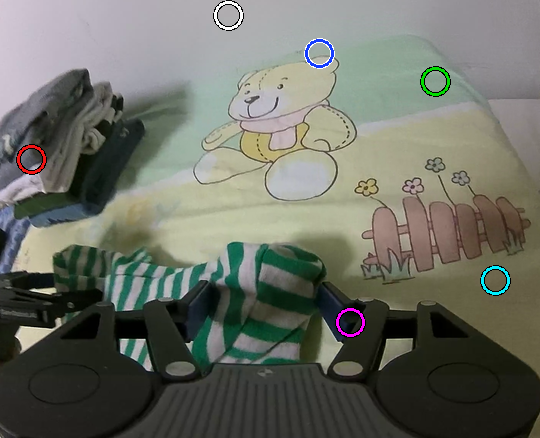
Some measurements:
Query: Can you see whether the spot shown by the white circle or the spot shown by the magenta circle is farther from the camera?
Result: The spot shown by the white circle.
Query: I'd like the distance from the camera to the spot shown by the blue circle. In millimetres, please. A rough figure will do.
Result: ~357 mm.
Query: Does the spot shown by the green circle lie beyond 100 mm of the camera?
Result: Yes.
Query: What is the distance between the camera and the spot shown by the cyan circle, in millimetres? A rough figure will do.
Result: ~133 mm.
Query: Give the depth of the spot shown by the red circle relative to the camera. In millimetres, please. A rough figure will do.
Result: ~229 mm.
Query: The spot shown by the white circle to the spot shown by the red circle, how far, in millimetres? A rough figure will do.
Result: ~330 mm.
